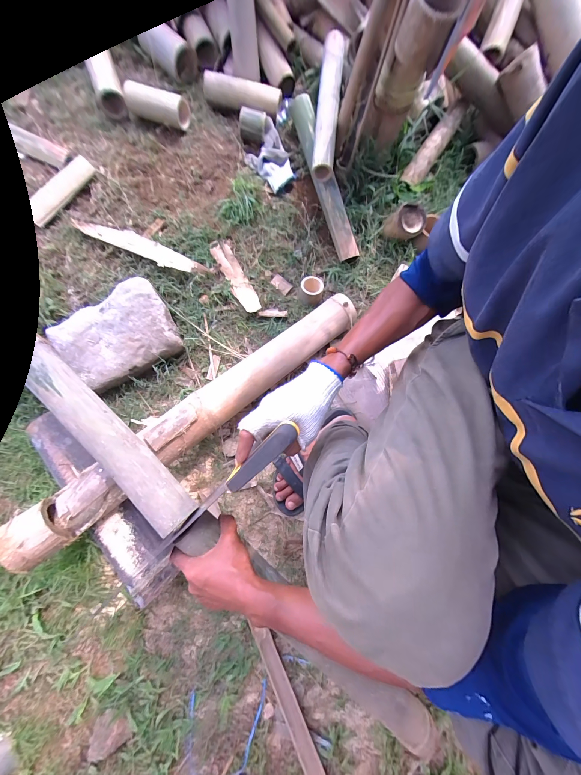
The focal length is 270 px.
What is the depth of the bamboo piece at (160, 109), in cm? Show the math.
Edges: (123, 94), (190, 114)
True size ~ 18.1 cm
Size in pixels = sqrt((190 - 123)**2 + (114 - 94)**2) = 70 px
Distance from the camera = focal length * true size / size in pixels = 270 * 18.1 / 70 = 69.8 cm
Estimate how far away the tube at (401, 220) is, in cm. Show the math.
Edges: (383, 223), (426, 223)
True size ~ 11.7 cm
Size in pixels = 426 - 383 = 43 px
Distance from the camera = focal length * true size / size in pixels = 270 * 11.7 / 43 = 73.5 cm
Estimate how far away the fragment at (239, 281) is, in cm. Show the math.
Edges: (215, 242), (255, 312)
True size ~ 21.4 cm
Size in pixels = sqrt((255 - 215)**2 + (312 - 242)**2) = 81 px
Distance from the camera = focal length * true size / size in pixels = 270 * 21.4 / 81 = 71.3 cm
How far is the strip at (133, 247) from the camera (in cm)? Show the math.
Edges: (73, 219), (199, 272)
True size ~ 34.0 cm
Size in pixels = sqrt((199 - 73)**2 + (272 - 219)**2) = 137 px
Distance from the camera = focal length * true size / size in pixels = 270 * 34.0 / 137 = 67.0 cm
